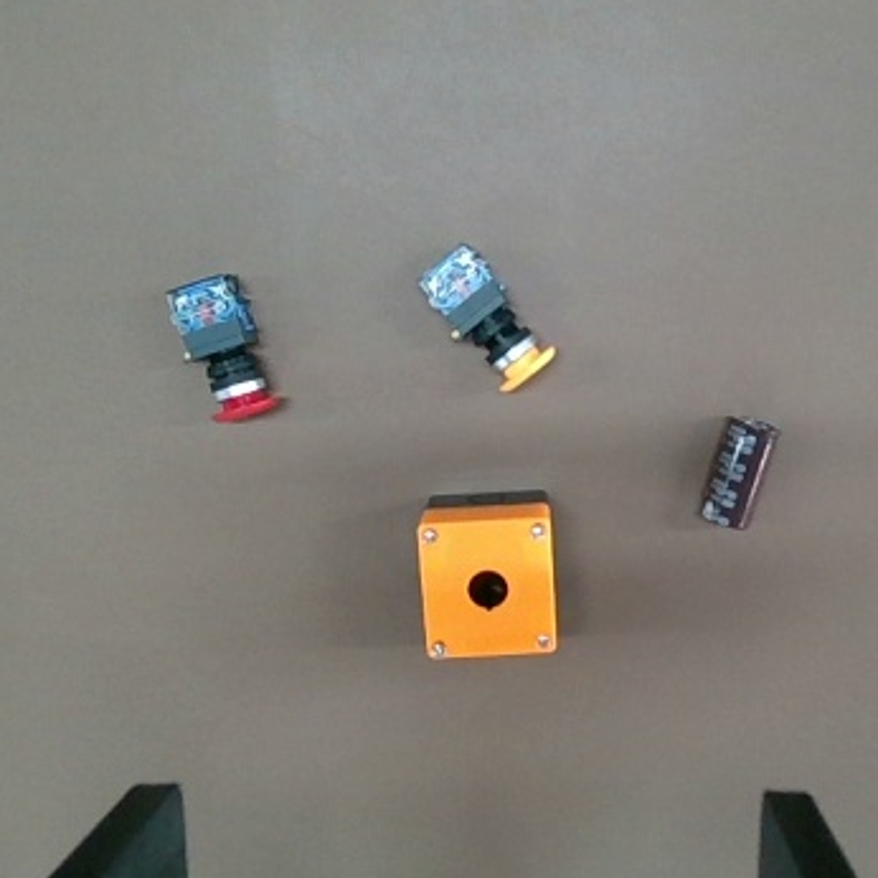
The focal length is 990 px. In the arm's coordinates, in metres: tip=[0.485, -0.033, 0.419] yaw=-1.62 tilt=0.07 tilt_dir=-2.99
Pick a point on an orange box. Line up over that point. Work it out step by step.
Orange box: pixel (485, 541)
Where the gripper would land: (510, 425)
Gap right in the picture ≈ -0.013 m
Gap up in the picture ≈ -0.054 m
Picture right, in the arm's axes = (cos(yaw), sin(yaw)) = (cos(-1.62), sin(-1.62)) = (-0.049, -0.999)
Picture up, in the arm's axes = (-sin(yaw), cos(yaw)) = (0.999, -0.049)
Move = gap right · picture right + gap up · picture up = -0.013 · (-0.049, -0.999) + (-0.054) · (0.999, -0.049) = (-0.053, 0.016) m
New position = tip + move = (0.485, -0.033) + (-0.053, 0.016) = (0.432, -0.017) m
Length of the move = √((-0.053)² + 0.016²) = 0.055 m
Lined up before the move (within 0.02 m)? 0.055 ≥ 0.02, so no
